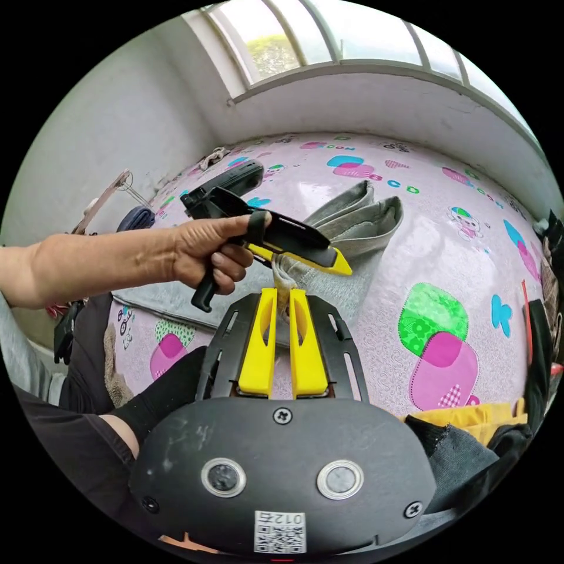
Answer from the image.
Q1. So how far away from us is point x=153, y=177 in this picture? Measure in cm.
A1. 153.9 cm

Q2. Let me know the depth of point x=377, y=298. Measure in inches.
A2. 13.5 in

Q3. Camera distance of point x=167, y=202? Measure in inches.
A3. 48.8 in

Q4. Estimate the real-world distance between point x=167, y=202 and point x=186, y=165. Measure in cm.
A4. 118.2 cm

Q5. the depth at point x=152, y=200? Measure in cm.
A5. 160.1 cm

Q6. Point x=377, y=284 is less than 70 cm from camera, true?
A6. yes

